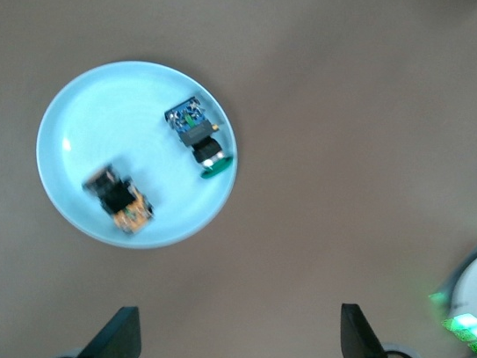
Question: Is it an upward or downward move in the gripper's image to point at the light blue plate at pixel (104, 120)?
Answer: Up

Question: tcp to the light blue plate along the approach axis, how far
Spell it out.
Answer: Seventeen centimetres

Question: Looking at the image, how far left or right of the fingertips is the light blue plate? Spell it out.
Answer: Fourteen centimetres left

